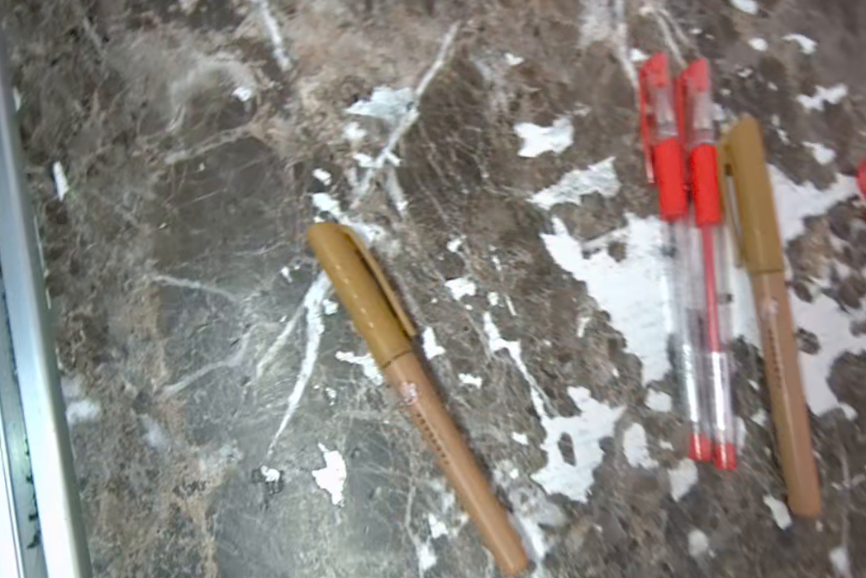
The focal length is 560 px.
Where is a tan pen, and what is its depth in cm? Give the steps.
Location: (357, 276)
Opposite edges: (325, 223), (522, 571)
Size in the image = sqrt((522 - 325)^2 + (571 - 223)^2) = 400 px
Real size ≈ 13.6 cm
Depth = focal length * real size / size in the image = 560 * 13.6 / 400 = 19.0 cm
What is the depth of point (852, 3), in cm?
24.0
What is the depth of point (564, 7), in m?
0.241
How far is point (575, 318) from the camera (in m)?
0.214
